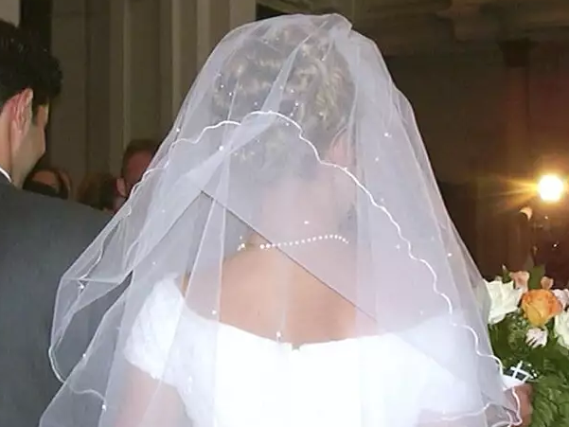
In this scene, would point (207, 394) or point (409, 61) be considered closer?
point (207, 394)

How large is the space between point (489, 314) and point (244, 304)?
0.95m

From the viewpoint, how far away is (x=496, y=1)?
15.6 meters

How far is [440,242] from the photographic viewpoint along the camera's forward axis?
205 centimetres

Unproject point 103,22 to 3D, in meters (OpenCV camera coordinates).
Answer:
(-1.77, -1.88, 12.41)

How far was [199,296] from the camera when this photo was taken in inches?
77.1

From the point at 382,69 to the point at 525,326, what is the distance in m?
0.87

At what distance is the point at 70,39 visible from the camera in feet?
41.9

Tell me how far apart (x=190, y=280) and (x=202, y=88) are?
0.34 m

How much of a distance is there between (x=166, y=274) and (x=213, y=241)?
0.33ft

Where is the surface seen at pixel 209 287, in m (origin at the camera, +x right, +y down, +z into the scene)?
(-0.12, 0.11, 1.96)

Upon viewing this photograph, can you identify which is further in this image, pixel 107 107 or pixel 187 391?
pixel 107 107

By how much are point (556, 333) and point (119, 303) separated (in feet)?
3.51

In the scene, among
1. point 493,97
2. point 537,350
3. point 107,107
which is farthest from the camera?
point 493,97

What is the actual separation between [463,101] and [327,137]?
1694 cm

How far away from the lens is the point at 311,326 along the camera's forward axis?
1.96 metres

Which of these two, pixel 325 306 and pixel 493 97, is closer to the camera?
pixel 325 306

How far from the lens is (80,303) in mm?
2072

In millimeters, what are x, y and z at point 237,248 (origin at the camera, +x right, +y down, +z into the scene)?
(-75, 55, 2004)

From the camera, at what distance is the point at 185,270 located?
2054mm

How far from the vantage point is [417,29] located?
16793 mm

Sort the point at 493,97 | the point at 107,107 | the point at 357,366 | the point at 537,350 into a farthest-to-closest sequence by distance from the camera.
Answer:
the point at 493,97
the point at 107,107
the point at 537,350
the point at 357,366

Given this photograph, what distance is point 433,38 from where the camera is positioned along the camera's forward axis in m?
16.8
